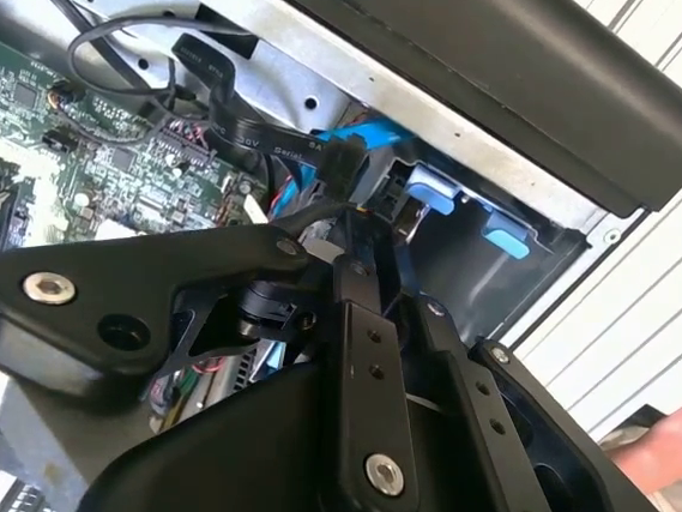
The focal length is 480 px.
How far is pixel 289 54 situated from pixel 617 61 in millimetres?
87

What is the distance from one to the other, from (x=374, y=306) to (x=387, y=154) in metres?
0.058

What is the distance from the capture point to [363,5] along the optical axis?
0.115 metres

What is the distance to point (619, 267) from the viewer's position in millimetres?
345

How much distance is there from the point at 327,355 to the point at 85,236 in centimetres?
28.4

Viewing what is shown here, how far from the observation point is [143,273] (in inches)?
3.22

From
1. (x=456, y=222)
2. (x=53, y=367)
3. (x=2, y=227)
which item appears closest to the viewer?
(x=53, y=367)

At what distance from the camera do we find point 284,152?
0.378ft

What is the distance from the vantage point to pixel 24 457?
0.067 metres

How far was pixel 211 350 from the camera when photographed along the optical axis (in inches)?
4.32

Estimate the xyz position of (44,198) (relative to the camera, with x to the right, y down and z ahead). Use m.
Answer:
(-0.189, -0.037, 0.305)

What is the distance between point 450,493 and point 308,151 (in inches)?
3.13

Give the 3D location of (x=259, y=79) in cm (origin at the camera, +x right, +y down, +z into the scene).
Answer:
(-3.3, -7.1, 19.2)

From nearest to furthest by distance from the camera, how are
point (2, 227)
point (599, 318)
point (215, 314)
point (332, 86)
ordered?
point (215, 314) < point (332, 86) < point (2, 227) < point (599, 318)

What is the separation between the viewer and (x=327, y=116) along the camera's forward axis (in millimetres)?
198

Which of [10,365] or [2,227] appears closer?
[10,365]

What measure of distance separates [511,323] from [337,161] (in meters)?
0.095

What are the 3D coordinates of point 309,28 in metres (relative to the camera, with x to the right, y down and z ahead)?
(-0.008, -0.057, 0.118)

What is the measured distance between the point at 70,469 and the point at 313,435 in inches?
1.34

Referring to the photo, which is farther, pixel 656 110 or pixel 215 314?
pixel 656 110

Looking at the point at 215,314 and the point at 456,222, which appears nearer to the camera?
the point at 215,314

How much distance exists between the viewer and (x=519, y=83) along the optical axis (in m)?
0.123

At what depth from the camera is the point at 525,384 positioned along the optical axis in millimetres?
111
